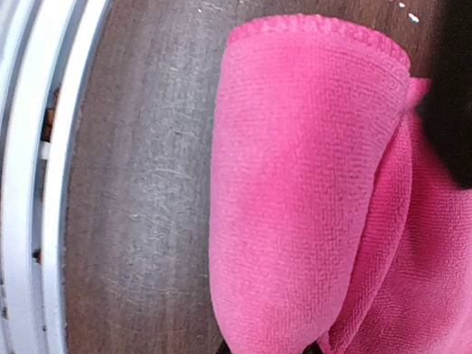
Should you shift left or right to be lined up with the bright pink towel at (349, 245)? Tell me briefly.

Hmm, right.

How far away does the bright pink towel sit from the point where this was shot? Report lengths in cm. Tell me briefly.

Roughly 7.8 centimetres.

How far above or below the gripper's pointing line does the bright pink towel sit in the in-hand camera? Report lengths in cm. Tell me briefly.

I'd say 4.1 centimetres up.

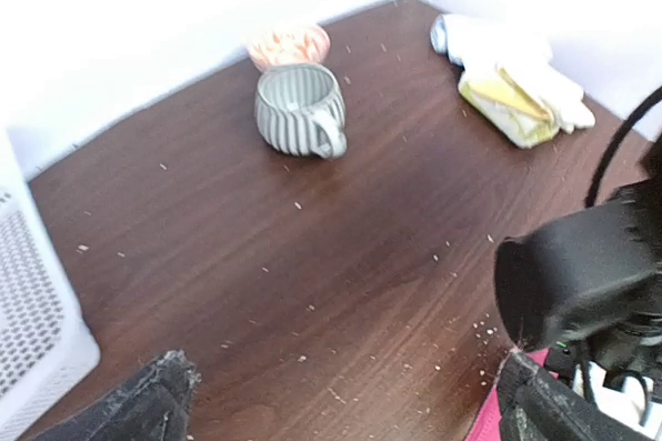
Should you shift left or right to be lined up with the white perforated basket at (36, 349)? Tell me briefly.

Hmm, left.

How far away does the white perforated basket sit from the point where this was shot? Report lengths in cm. Tell me briefly.

Roughly 27.1 centimetres.

How far above or below the gripper's pointing line does the white perforated basket sit in the in-hand camera? Report lengths in cm. Tell me briefly.

I'd say 17.8 centimetres down.

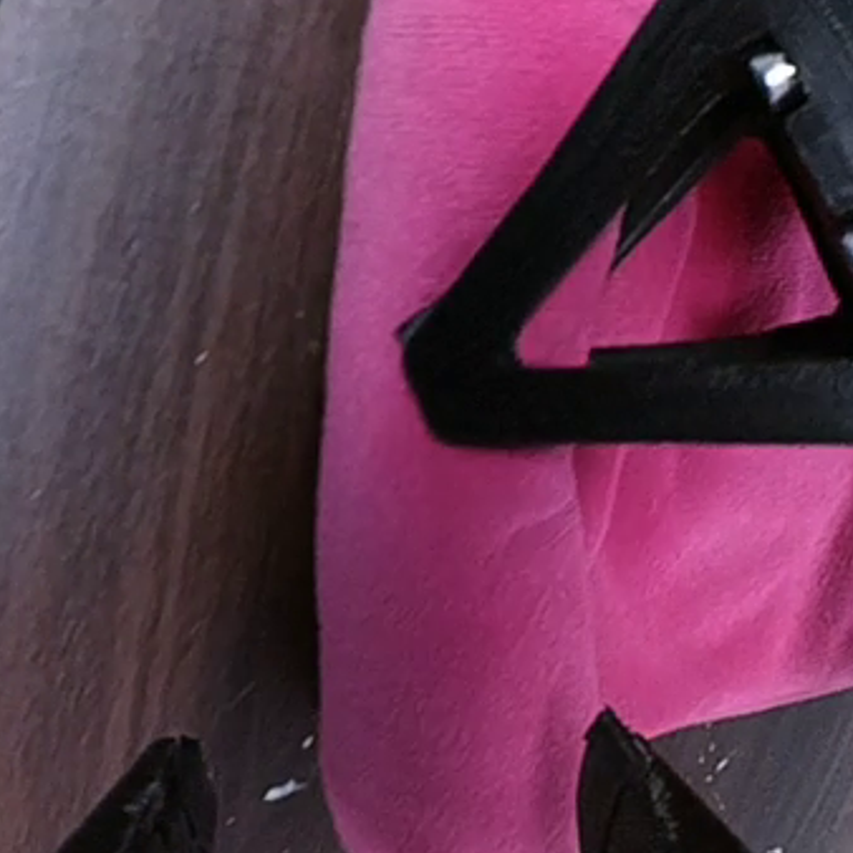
Should you shift left or right to be lined up with the pink towel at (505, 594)? Tell me briefly.

Hmm, right.

How far away does the pink towel sit from the point where this was shot? Report lengths in cm. Tell me briefly.

Roughly 11.8 centimetres.

How far above or below the gripper's pointing line does the pink towel sit in the in-hand camera? Report lengths in cm. Tell me briefly.

I'd say 0.4 centimetres up.

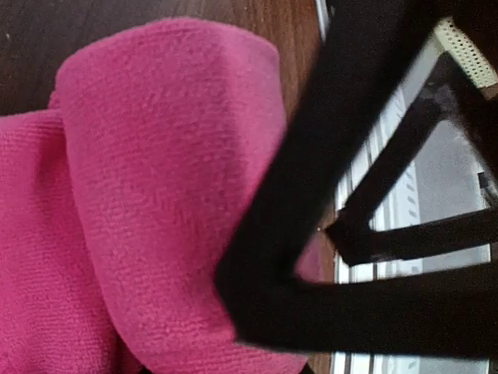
Should you shift left or right to be lined up with the pink towel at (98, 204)? Tell me briefly.

Hmm, left.

How far away does the pink towel sit from the point where this was shot? Report lengths in cm. Tell me briefly.

Roughly 6.6 centimetres.

How far above or below the gripper's pointing line does the pink towel sit in the in-hand camera? Report lengths in cm. Tell me briefly.

I'd say 5.6 centimetres up.

